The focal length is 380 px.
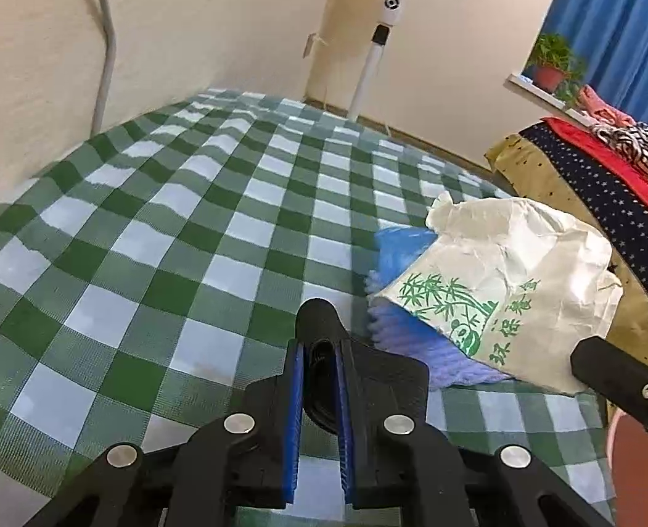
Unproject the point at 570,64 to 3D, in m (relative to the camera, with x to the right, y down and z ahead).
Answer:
(1.169, -0.933, 1.337)

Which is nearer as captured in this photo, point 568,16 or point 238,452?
point 238,452

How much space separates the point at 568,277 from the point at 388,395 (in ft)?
0.353

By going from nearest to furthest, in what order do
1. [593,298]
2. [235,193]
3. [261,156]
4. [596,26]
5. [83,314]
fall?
[593,298] → [83,314] → [235,193] → [261,156] → [596,26]

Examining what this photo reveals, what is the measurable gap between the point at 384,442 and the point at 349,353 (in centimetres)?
3.7

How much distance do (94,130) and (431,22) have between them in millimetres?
1333

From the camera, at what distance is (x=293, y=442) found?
0.077 m

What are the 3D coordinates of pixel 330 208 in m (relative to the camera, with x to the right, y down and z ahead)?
(0.005, -0.049, 0.333)

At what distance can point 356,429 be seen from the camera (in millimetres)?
79

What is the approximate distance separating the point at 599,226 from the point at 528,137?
50.7 cm

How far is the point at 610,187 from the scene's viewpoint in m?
0.568

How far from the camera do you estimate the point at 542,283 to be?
0.152m

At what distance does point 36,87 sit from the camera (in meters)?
0.186

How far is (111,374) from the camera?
0.505 feet

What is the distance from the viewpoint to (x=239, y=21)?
0.492 metres

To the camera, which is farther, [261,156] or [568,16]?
[568,16]

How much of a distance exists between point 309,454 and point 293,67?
1076mm

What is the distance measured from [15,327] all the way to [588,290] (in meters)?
0.264

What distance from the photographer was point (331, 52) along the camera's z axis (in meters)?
1.309

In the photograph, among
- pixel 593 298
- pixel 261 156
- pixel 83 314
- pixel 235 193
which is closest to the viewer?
pixel 593 298

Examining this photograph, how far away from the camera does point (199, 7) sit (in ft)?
1.161

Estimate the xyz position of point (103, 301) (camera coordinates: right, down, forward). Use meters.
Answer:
(-0.118, 0.021, 0.178)

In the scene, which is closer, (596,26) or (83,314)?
(83,314)
